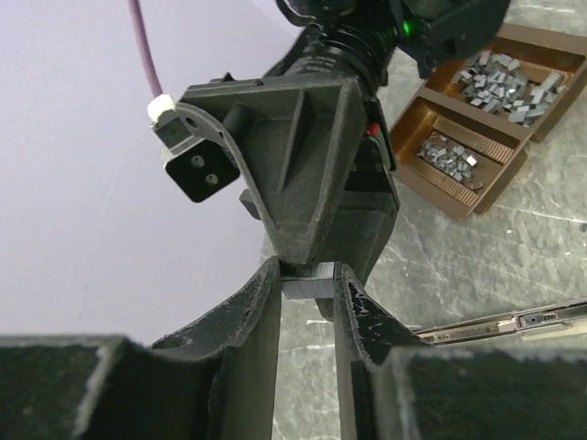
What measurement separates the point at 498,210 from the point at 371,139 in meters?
0.35

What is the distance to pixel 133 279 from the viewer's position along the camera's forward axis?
636 mm

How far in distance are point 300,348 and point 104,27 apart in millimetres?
732

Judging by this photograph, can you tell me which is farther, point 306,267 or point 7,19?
point 7,19

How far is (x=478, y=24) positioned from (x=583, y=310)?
29.7 cm

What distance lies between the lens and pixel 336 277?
0.412ft

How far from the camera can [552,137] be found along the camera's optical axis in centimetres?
44.5

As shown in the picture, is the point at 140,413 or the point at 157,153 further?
the point at 157,153

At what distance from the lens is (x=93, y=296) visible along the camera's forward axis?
0.59 metres

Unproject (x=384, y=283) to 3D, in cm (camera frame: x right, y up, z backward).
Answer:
(13.1, -9.1, -55.8)

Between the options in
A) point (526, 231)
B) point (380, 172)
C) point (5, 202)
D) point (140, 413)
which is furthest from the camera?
point (5, 202)

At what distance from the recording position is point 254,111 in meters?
0.20

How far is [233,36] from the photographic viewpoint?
2.726 ft

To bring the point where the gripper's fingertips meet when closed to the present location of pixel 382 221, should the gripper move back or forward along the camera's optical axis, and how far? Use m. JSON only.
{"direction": "forward", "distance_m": 0.054}

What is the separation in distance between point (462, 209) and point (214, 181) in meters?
0.30

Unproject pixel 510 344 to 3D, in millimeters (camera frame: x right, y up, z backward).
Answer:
(234, -134, -405)

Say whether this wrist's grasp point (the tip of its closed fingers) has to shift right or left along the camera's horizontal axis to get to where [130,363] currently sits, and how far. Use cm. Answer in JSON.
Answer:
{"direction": "left", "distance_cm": 2.0}

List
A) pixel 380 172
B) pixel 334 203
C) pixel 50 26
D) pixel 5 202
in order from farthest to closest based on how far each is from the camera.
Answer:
pixel 50 26 → pixel 5 202 → pixel 380 172 → pixel 334 203

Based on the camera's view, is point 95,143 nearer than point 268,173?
No

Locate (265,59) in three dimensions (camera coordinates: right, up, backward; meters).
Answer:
(-0.060, 0.356, -0.883)

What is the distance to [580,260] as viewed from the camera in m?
0.38

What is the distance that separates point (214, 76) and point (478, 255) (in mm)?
593

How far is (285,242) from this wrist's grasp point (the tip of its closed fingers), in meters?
0.01

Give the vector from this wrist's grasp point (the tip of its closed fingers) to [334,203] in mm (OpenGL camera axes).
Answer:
(10, 25, -9)

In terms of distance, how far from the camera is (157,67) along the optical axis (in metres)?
0.71

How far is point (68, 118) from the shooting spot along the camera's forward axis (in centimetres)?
60.5

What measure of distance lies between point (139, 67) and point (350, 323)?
28.15 inches
